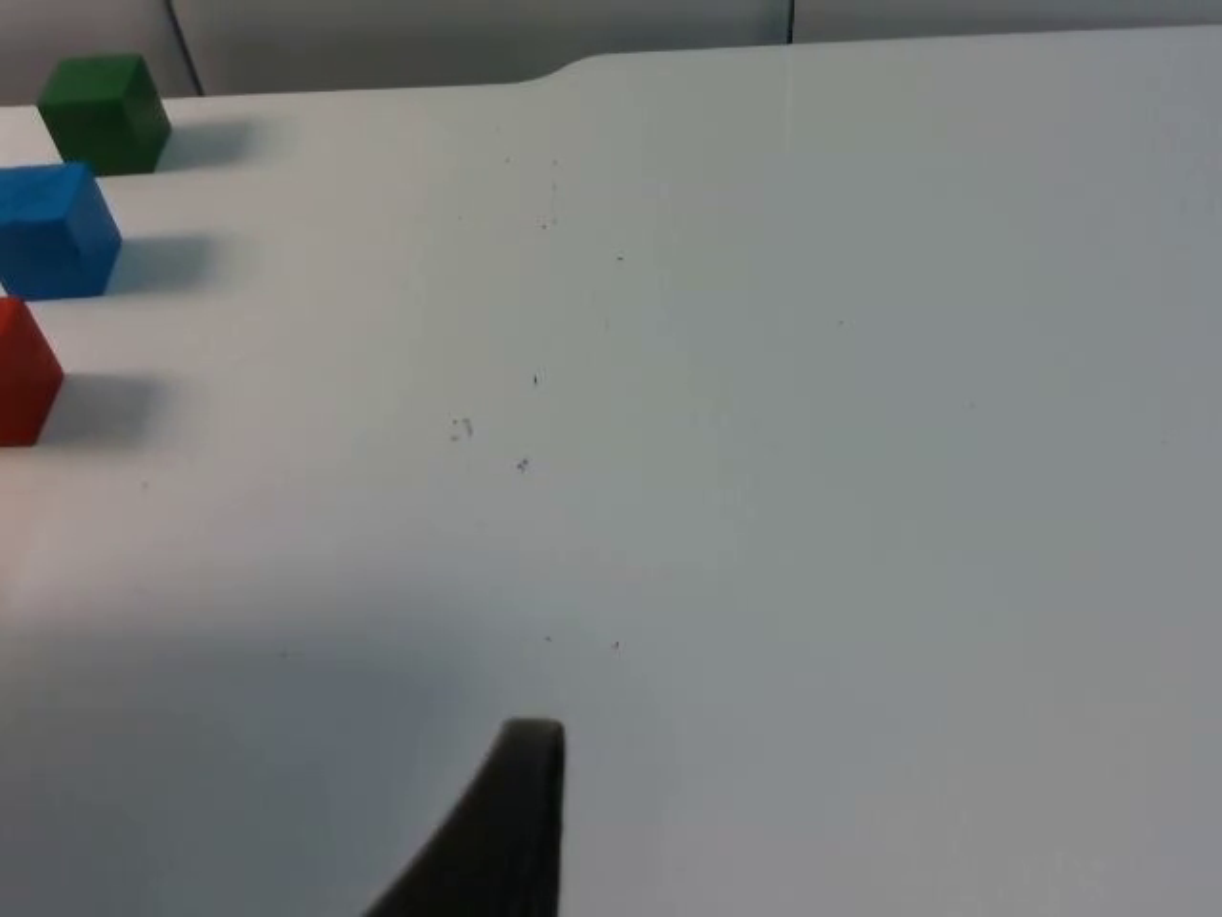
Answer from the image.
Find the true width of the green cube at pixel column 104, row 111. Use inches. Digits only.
2.7
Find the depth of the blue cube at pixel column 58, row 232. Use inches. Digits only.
23.2
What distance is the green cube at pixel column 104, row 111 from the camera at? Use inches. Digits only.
26.0
